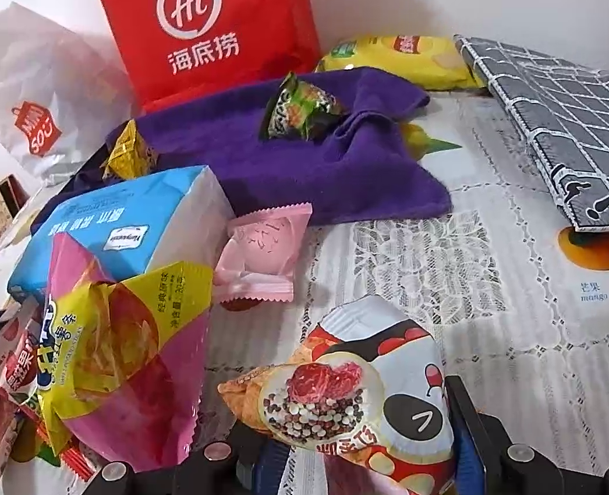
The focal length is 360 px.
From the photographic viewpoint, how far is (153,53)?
1.200 ft

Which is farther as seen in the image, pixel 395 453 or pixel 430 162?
pixel 430 162

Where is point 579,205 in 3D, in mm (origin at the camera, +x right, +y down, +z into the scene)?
(150, -29, 156)

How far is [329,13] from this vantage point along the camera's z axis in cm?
41.2

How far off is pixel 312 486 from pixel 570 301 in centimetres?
14.8

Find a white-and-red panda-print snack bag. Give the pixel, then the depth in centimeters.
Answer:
[363,403], 7.5 centimeters

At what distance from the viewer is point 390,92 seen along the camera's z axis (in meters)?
0.30

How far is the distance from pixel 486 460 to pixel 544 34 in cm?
54.3

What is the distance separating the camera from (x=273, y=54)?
349mm

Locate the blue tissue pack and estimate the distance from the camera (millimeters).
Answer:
(130,227), 171 millimeters

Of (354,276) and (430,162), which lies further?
(430,162)

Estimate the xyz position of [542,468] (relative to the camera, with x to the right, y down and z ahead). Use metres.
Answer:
(0.050, 0.047, 0.053)

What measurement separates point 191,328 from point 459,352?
0.389 feet

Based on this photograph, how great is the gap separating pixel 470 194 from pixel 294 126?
0.15 m

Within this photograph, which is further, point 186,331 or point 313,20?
point 313,20

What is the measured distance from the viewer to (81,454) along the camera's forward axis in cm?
12.8

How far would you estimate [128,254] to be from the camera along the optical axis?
0.515 ft

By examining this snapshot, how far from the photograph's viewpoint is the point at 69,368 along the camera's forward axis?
107 millimetres

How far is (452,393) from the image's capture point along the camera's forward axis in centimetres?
9.1
